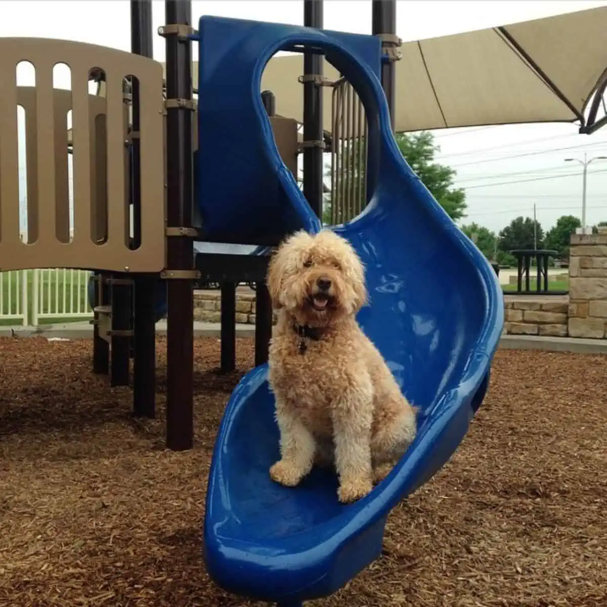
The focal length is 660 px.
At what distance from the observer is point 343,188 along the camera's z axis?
17.3 feet

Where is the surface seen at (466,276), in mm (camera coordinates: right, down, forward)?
(706, -118, 2875)

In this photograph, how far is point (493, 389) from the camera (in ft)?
20.0

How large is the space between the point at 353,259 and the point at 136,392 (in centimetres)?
276

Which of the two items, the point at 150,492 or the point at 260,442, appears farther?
the point at 150,492

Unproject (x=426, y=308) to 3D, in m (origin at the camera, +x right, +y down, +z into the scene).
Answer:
(0.55, 0.02, 2.97)

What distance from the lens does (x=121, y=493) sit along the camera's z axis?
128 inches

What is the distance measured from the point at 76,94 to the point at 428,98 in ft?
28.9

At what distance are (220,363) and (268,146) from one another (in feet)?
12.5

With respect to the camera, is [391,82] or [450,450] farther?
[391,82]

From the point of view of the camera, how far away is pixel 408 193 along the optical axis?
332 cm

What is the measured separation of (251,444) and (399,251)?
1213mm

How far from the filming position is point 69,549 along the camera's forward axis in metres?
2.62

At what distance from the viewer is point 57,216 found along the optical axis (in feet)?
12.9

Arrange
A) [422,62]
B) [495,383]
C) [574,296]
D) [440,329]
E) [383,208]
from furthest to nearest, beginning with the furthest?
[422,62] → [574,296] → [495,383] → [383,208] → [440,329]

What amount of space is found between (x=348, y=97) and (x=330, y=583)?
3812 millimetres

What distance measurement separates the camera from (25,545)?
8.71ft

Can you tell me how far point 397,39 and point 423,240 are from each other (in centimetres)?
180

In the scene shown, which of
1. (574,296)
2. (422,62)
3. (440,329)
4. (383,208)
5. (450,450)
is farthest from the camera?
(422,62)

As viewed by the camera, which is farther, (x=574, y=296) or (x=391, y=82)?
(x=574, y=296)

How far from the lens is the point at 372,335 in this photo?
9.73ft

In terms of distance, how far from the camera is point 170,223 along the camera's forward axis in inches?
154

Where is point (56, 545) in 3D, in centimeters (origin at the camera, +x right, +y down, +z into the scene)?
(-99, 97, 266)
